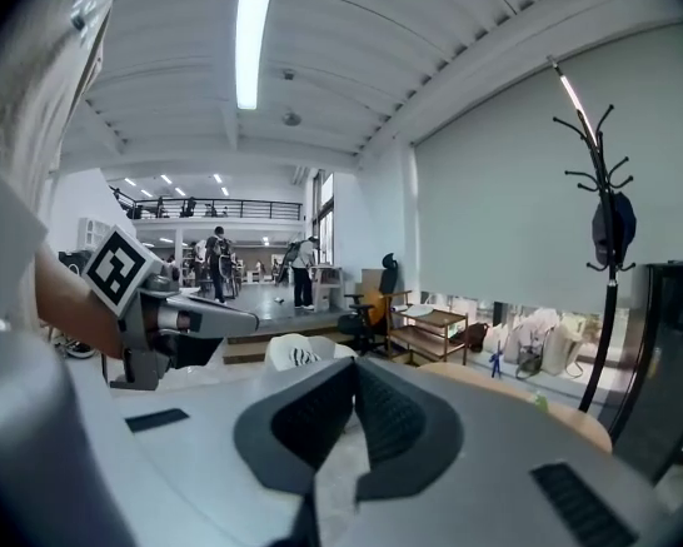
Prompt: Which one is more distant from the lens: pixel x=332, y=120 or pixel x=335, y=139? Use a full sentence.
Response: Measured from the camera, the farther of pixel x=332, y=120 and pixel x=335, y=139 is pixel x=335, y=139.

Prompt: Work out how far pixel x=262, y=122 is from the camera's viewpoint. Use a full sentence.
Response: Pixel x=262, y=122 sits 209 cm from the camera.

Prompt: Report the depth value at pixel x=383, y=342. Use a full sentence.
Response: The depth of pixel x=383, y=342 is 238 cm.

Prompt: Which of pixel x=354, y=227 or pixel x=464, y=270 is the shorter distance from the camera? Use a full sentence.
Response: For pixel x=354, y=227 versus pixel x=464, y=270, closer to the camera is pixel x=464, y=270.

Prompt: Depth reading at pixel x=297, y=98? Use a full sentence.
Response: Measured from the camera, pixel x=297, y=98 is 171 cm away.

